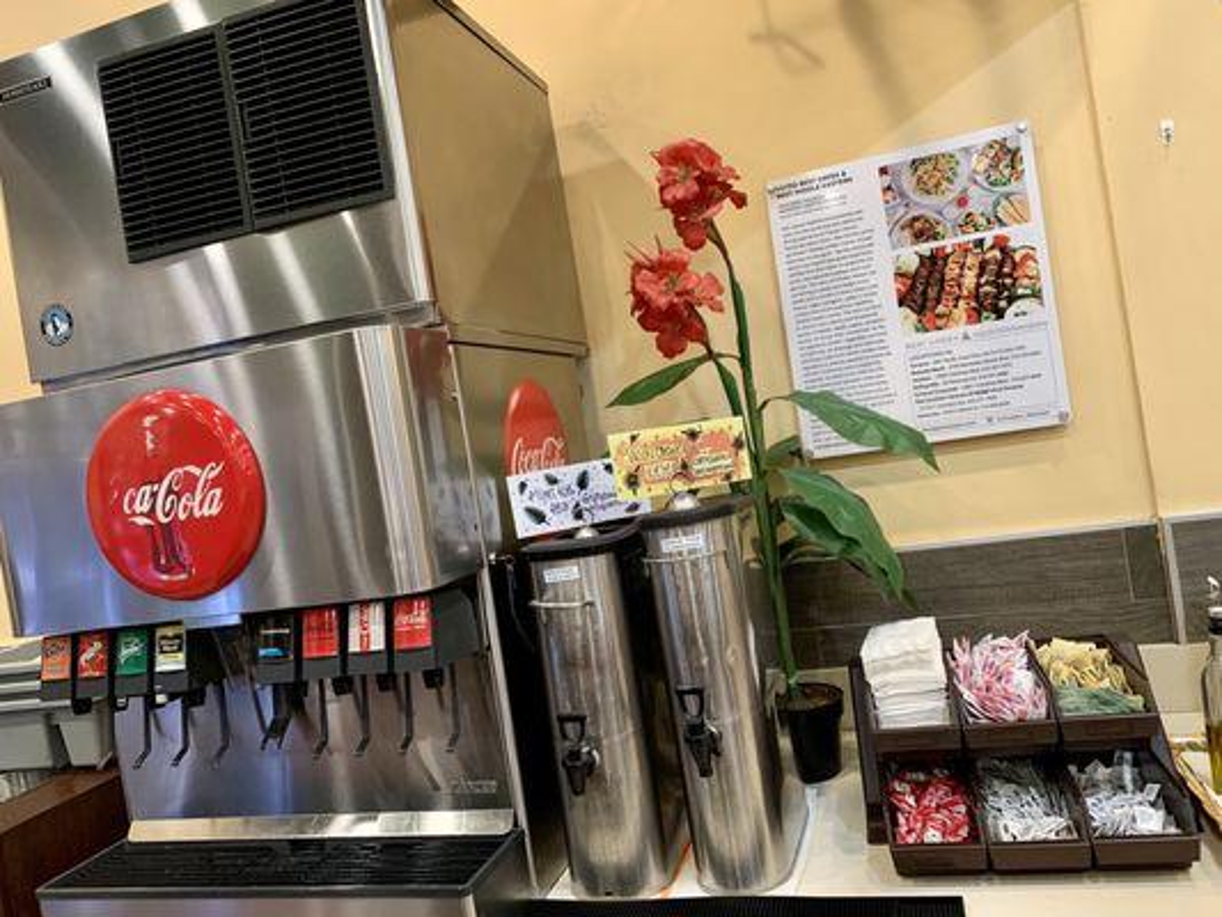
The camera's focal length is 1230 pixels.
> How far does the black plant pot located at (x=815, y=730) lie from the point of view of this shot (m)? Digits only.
1.93
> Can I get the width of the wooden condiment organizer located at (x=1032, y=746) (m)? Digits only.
0.43
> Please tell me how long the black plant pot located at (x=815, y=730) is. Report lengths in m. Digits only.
0.16
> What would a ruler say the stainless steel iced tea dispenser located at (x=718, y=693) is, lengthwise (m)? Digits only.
0.54
